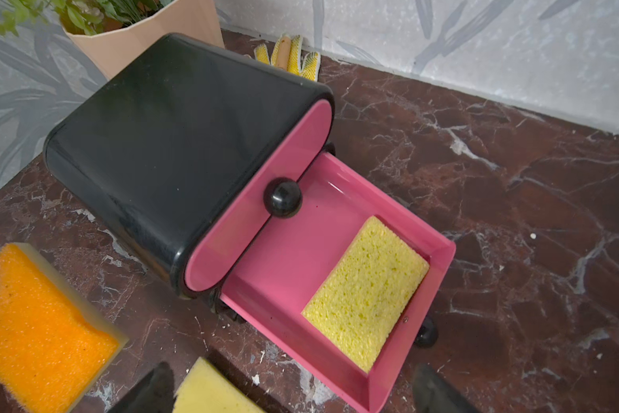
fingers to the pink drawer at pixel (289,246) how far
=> 7.3 inches
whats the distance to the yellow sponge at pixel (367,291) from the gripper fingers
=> 7.2 inches
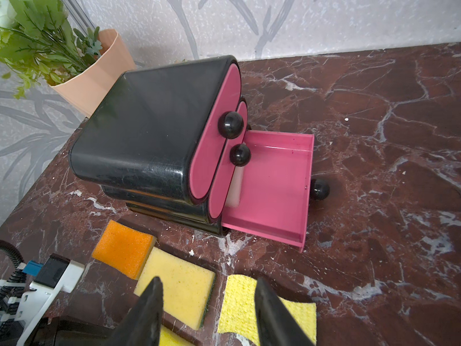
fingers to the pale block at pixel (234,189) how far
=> 8.9 inches
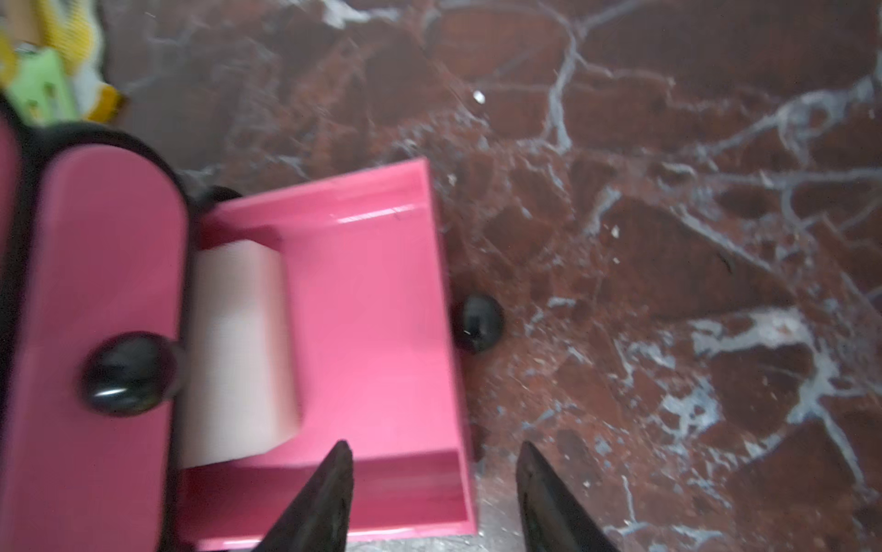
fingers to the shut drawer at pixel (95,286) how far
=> 5.7 inches
